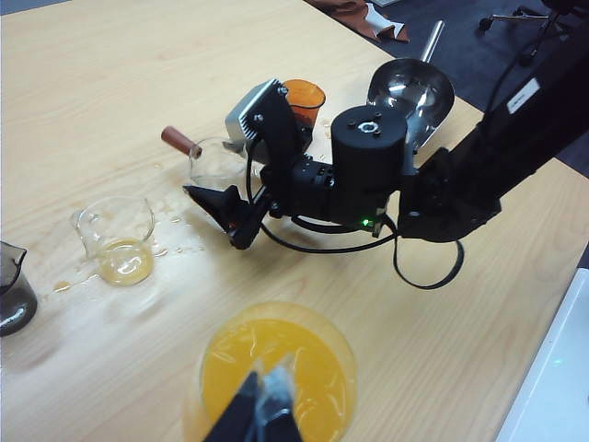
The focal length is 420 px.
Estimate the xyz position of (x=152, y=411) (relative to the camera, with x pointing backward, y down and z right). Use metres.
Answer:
(-0.328, 0.148, -0.117)

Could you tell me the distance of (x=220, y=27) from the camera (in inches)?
27.21

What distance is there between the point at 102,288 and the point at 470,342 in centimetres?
35.7

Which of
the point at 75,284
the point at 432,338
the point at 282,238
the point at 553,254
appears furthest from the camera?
the point at 553,254

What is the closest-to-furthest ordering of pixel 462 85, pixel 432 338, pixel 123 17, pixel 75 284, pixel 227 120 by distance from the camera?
pixel 227 120 < pixel 75 284 < pixel 432 338 < pixel 123 17 < pixel 462 85

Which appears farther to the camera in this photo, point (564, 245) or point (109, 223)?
point (564, 245)

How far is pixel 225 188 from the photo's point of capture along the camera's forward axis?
468 millimetres

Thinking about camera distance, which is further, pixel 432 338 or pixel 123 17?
pixel 123 17

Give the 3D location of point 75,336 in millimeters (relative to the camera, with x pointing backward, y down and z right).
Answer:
(-350, 95, -190)

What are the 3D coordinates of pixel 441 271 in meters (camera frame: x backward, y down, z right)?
(-0.469, 0.055, 0.156)

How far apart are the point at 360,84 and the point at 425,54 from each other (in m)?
0.107

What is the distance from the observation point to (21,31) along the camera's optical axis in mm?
580

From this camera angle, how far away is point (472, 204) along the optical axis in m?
0.322

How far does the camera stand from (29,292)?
0.344 m

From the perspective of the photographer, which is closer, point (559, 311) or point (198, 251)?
point (198, 251)

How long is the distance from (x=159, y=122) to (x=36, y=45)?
0.725ft

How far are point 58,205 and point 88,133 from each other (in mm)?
109

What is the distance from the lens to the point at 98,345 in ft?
1.146

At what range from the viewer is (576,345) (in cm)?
44.0

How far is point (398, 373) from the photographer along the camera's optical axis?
38.6 cm

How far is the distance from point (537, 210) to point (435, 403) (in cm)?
32.6

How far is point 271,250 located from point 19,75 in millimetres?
397

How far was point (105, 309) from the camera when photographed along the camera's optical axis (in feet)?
1.210
